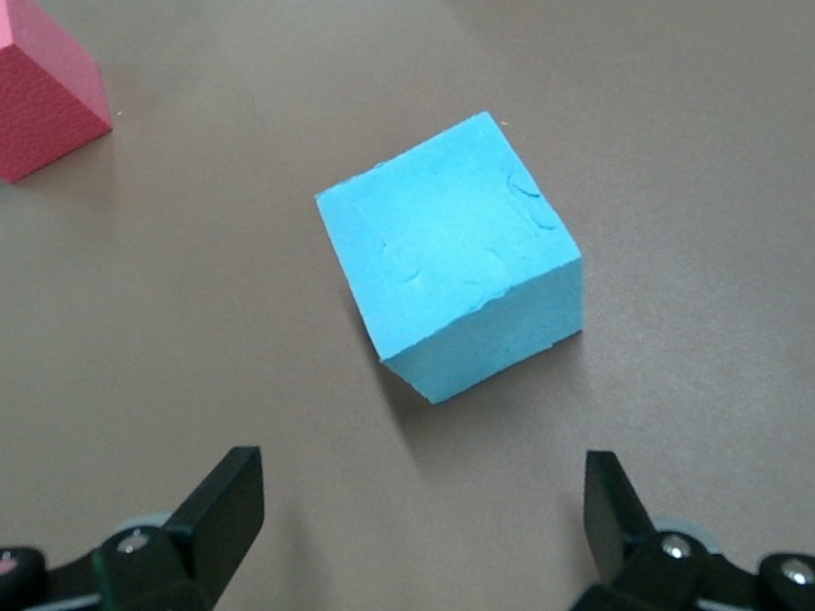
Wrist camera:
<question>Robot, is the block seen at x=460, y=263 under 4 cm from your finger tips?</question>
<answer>No.</answer>
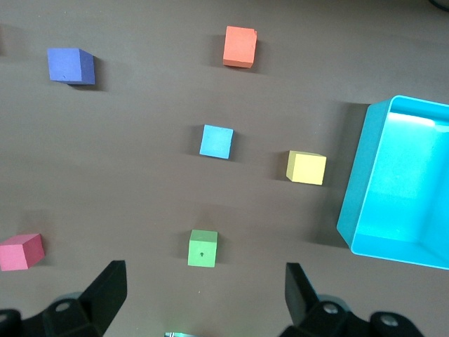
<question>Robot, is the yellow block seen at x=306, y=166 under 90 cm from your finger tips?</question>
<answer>Yes.</answer>
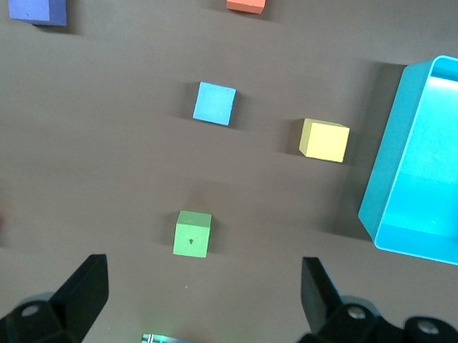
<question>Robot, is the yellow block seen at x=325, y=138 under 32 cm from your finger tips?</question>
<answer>No.</answer>
